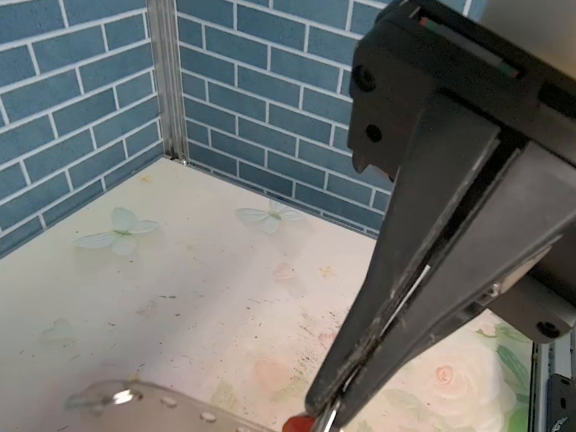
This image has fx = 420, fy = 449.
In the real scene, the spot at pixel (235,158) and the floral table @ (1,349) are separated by 0.51 metres, point to point.
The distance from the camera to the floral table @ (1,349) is 0.48 metres.
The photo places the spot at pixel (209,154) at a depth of 0.90 metres.
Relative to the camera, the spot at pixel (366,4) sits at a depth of 0.64 metres.
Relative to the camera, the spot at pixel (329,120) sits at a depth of 0.74 metres.
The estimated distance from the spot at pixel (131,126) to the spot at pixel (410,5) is 0.76 metres.
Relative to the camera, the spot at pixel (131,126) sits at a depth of 0.81 metres.
